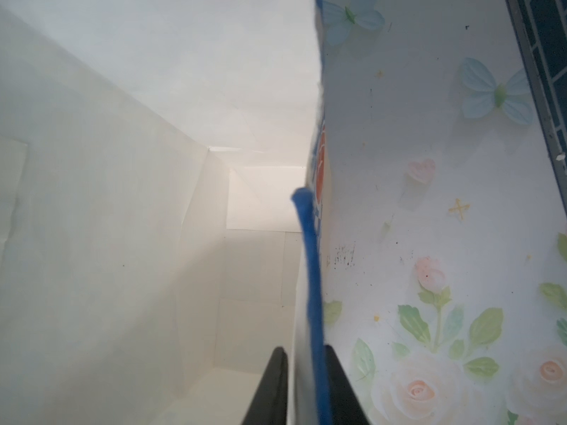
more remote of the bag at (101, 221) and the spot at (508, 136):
the spot at (508, 136)
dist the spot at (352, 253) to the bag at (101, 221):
0.276m
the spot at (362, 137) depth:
0.348m
